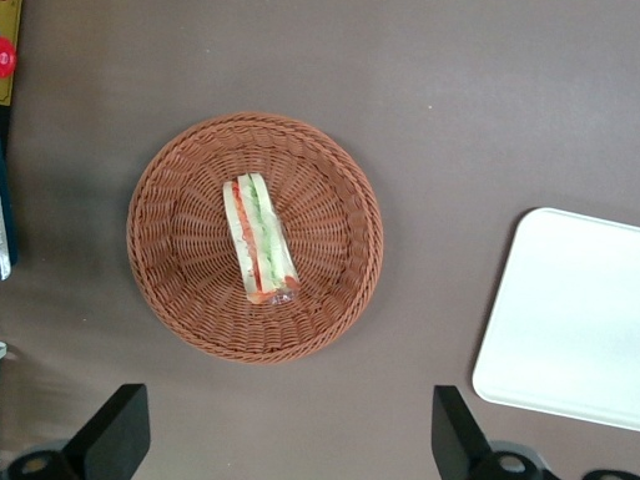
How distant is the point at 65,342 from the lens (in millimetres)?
649

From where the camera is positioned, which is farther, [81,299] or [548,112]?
[81,299]

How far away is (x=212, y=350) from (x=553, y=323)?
0.433 metres

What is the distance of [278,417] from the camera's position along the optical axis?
661mm

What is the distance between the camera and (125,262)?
0.622 metres

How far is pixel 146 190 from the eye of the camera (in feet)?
1.816

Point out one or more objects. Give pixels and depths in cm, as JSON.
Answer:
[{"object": "basket", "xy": [176, 244], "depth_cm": 60.5}, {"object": "tray", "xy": [613, 324], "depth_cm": 61.5}, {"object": "sandwich", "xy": [258, 240], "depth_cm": 51.2}]

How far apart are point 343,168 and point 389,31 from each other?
0.172 metres

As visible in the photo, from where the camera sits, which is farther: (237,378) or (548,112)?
(237,378)

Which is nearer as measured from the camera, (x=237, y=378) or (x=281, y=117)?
(x=281, y=117)

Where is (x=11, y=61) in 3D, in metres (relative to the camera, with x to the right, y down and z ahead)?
(-0.332, -0.192, 0.524)

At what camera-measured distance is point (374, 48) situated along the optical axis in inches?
21.86

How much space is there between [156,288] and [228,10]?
1.102ft

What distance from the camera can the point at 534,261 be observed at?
60.0cm

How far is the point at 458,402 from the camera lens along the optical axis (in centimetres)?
13.3

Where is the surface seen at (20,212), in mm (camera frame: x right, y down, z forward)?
(-376, -35, 612)

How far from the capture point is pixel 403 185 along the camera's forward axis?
0.588m

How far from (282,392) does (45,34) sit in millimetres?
527
